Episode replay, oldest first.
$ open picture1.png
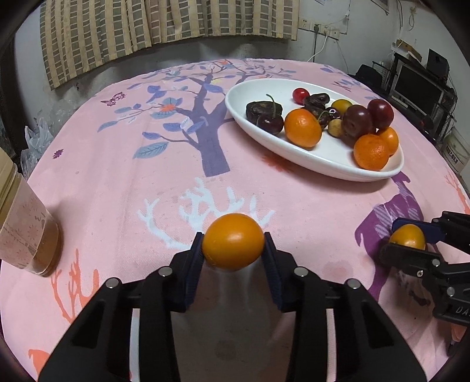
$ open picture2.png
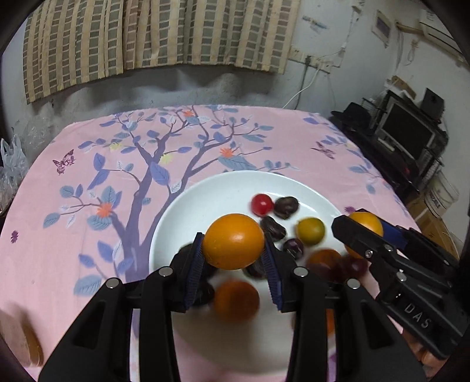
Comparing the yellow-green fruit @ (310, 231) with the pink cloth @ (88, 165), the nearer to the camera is the yellow-green fruit.
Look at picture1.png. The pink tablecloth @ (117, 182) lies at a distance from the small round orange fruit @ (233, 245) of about 13.6 cm.
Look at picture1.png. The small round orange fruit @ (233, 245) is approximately 3.5 cm in width.
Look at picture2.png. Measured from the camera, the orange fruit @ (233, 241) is 9.7 cm away.
